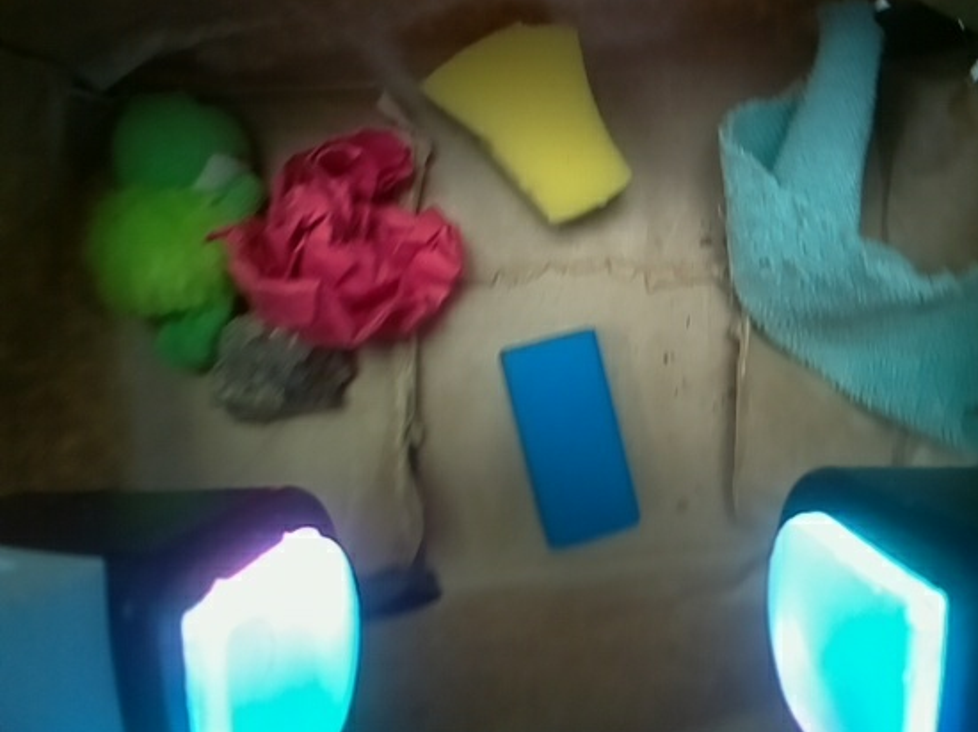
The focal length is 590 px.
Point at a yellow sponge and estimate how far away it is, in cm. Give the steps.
Pixel: (516, 87)
Endpoints: (498, 160), (583, 77)
Apparent size = √((583 - 498)² + (160 - 77)²) = 119 px
Physical size ≈ 3.4 cm
Distance = focal length · physical size / apparent size = 590 · 3.4 / 119 = 16.9 cm
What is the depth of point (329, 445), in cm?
18.2
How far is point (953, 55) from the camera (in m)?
0.158
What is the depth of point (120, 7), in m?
0.132
